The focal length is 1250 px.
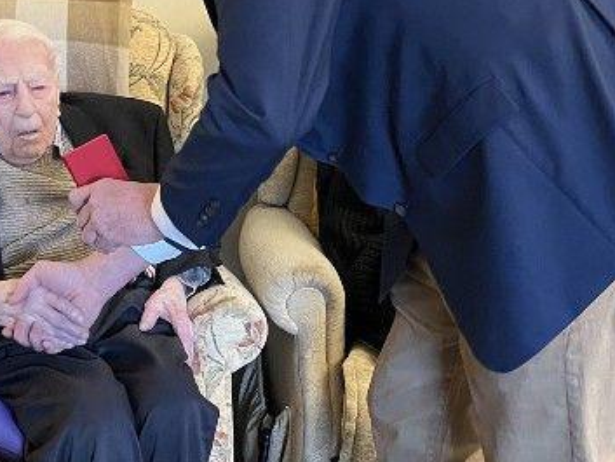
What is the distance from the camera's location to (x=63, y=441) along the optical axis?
5.92 ft

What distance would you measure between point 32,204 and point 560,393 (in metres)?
1.08

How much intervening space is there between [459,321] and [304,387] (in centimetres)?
77

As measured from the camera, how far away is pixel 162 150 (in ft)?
7.53

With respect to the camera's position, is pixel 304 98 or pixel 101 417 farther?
pixel 101 417

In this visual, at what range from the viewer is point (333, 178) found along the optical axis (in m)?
2.46

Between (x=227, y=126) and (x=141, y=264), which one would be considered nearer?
(x=227, y=126)

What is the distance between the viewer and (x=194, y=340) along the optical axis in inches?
82.2

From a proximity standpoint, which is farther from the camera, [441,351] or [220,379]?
[220,379]

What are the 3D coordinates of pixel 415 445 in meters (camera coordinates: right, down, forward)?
(0.15, 0.30, 1.79)

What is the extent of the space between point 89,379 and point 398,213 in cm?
61

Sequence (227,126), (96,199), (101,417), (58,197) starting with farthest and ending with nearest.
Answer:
(58,197)
(101,417)
(96,199)
(227,126)

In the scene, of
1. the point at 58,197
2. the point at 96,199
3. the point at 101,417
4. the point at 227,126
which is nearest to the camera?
the point at 227,126

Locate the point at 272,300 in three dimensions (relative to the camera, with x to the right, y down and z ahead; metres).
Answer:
(-0.06, 0.12, 2.17)

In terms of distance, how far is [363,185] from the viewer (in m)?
1.48

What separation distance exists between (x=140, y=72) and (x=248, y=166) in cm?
126

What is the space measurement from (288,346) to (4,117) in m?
0.65

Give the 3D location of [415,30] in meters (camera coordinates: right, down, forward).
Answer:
(0.12, -0.22, 1.36)

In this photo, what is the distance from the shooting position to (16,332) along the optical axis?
6.51 feet

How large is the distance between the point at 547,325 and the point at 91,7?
1.40 metres

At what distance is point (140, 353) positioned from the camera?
2018 mm

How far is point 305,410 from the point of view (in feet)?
7.23

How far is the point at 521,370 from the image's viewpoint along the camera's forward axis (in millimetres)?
1491
